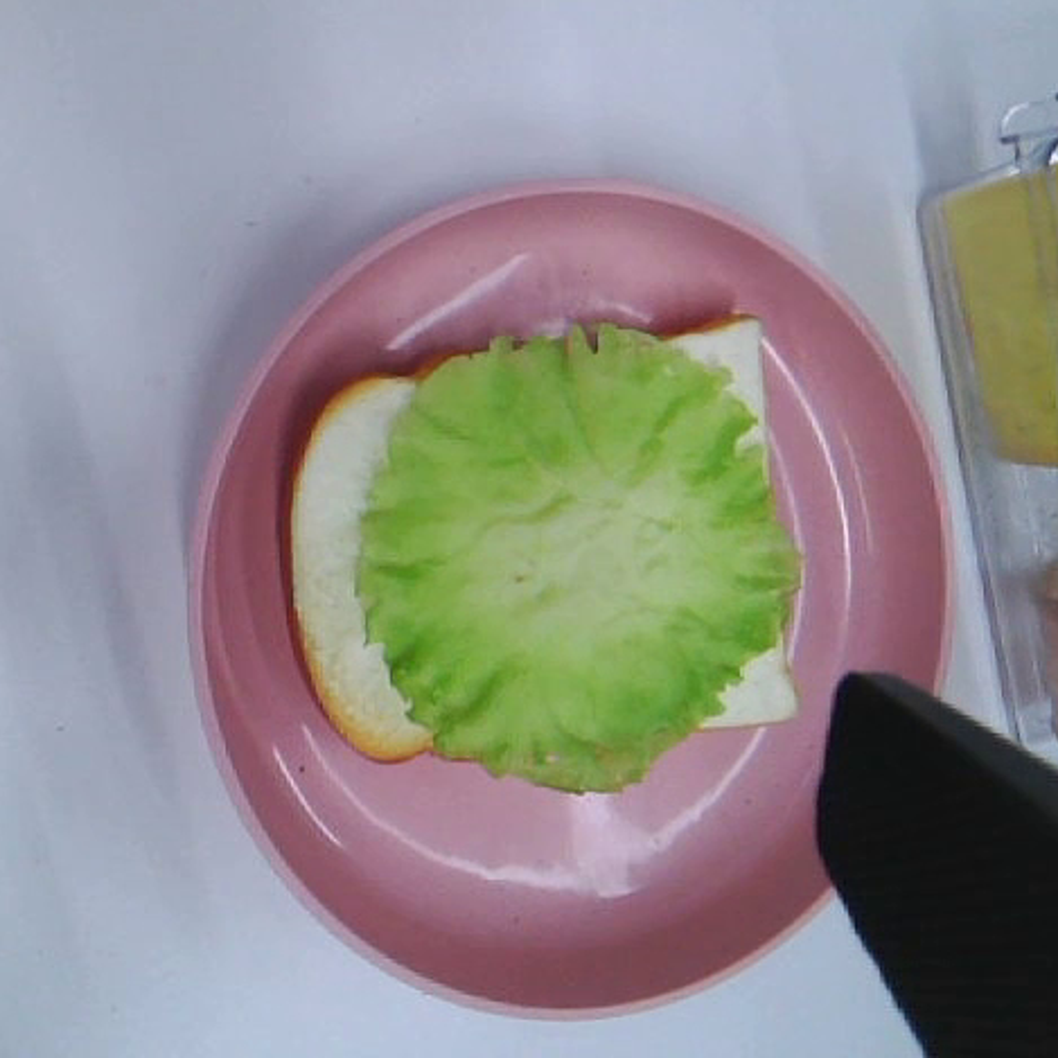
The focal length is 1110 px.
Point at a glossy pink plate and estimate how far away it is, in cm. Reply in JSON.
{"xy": [560, 953], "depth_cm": 29.4}
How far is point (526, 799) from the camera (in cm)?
30.3
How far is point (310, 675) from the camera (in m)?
0.272
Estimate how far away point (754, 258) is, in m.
0.293
